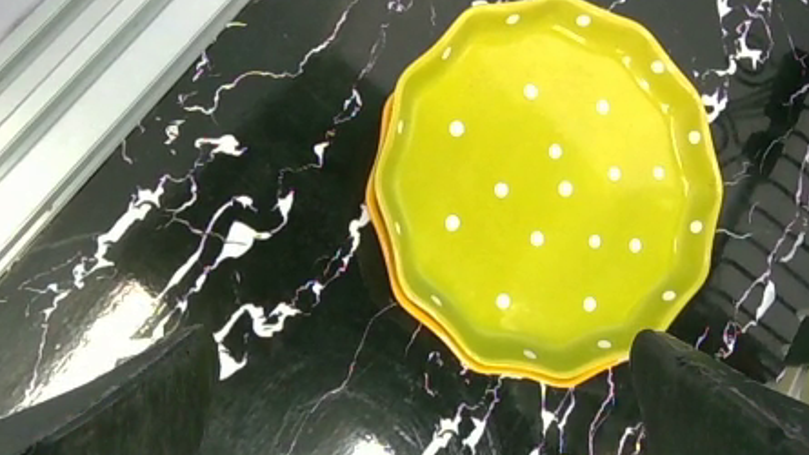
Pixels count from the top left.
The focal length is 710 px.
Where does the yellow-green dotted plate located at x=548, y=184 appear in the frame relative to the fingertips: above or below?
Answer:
above
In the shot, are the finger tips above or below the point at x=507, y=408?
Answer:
above
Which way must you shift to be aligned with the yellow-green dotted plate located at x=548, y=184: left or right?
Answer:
right
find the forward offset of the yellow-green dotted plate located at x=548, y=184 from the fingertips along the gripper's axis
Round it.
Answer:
around 19 cm
